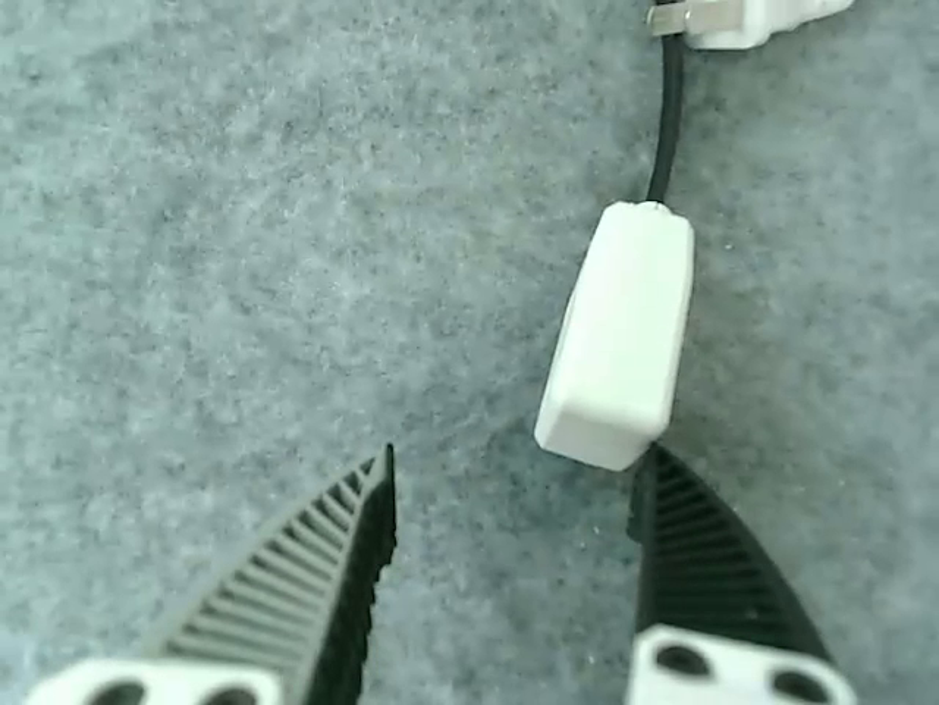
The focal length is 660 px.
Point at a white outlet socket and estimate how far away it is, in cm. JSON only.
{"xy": [619, 335], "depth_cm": 12.5}
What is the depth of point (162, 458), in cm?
15.4
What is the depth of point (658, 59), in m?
0.167
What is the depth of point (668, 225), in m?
0.136
